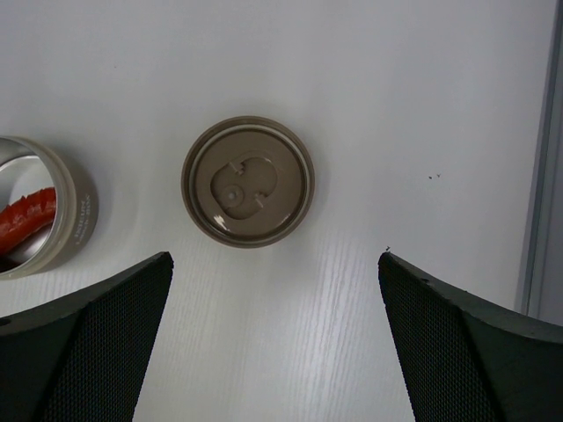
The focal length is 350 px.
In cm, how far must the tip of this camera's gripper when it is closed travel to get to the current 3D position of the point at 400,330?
5.7

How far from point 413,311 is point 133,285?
3.65 inches

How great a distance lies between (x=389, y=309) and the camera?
0.139 meters

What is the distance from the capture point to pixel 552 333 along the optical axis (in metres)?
0.069

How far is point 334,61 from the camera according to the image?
0.327m

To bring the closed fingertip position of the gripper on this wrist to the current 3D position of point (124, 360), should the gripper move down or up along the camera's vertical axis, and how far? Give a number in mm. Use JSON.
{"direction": "down", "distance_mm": 25}

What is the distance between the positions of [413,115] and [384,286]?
0.231 meters

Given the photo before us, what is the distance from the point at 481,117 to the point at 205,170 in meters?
0.264

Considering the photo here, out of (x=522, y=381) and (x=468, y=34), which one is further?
(x=468, y=34)

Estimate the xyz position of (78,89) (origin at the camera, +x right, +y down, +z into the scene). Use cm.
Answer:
(-19.3, -11.9, 32.5)

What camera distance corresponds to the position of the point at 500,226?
317 mm

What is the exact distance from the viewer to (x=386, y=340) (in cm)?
31.0

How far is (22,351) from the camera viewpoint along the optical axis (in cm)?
6.4

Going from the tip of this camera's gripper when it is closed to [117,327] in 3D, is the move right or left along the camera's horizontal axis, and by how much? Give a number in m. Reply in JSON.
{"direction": "left", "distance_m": 0.045}

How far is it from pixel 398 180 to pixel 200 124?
0.630ft

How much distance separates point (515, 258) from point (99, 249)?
0.384 m

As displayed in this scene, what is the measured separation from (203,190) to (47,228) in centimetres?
14.3

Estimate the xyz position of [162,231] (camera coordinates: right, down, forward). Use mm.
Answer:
(-109, 16, 316)

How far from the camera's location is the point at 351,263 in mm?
314

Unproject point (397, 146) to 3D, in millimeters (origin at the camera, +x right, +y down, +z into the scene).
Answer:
(108, -63, 322)

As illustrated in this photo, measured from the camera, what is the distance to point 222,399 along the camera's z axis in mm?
305

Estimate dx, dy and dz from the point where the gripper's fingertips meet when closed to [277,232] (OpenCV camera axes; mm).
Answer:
(0, -4, 157)

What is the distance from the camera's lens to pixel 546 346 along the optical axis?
0.191ft

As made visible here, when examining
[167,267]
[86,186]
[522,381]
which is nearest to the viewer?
[522,381]

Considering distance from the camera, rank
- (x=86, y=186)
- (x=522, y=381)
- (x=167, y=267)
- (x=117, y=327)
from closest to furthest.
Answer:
(x=522, y=381)
(x=117, y=327)
(x=167, y=267)
(x=86, y=186)

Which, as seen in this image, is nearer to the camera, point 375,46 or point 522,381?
point 522,381
